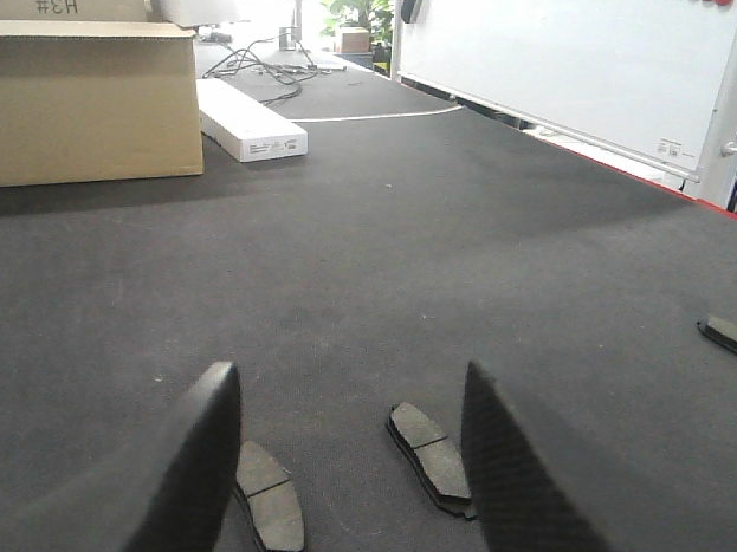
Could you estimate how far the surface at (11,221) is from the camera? 81.2 cm
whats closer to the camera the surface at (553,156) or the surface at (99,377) the surface at (99,377)
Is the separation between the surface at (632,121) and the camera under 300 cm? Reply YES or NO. YES
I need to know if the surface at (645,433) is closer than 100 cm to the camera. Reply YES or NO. YES
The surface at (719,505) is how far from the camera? 43.8 cm
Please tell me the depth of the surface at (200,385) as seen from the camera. 10.4 cm
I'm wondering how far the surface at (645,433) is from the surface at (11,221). 82.3 cm
